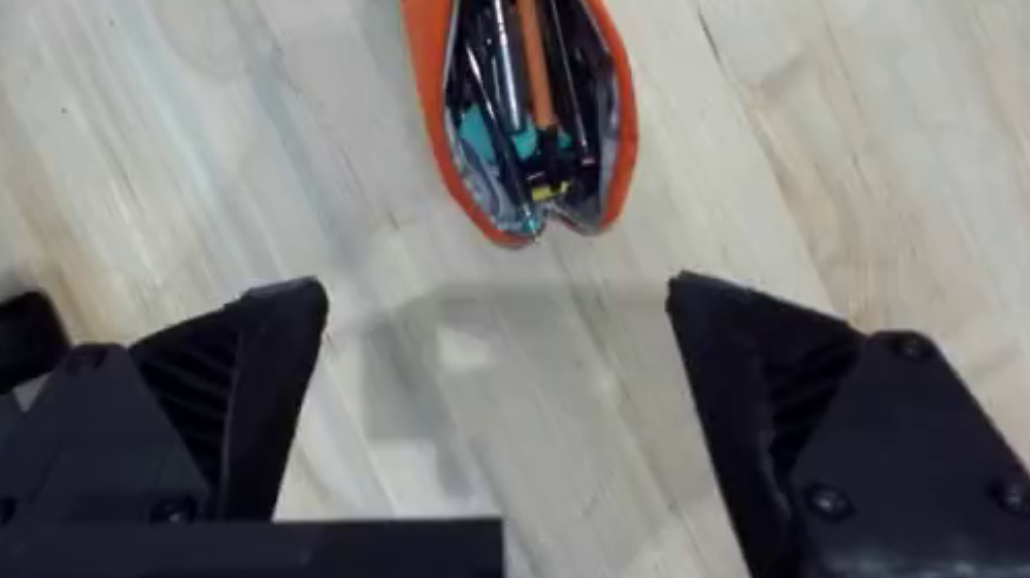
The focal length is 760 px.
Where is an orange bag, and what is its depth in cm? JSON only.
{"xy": [517, 50], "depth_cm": 39.9}
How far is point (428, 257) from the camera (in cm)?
43.5
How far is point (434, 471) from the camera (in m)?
0.437
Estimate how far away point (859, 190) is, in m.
0.439
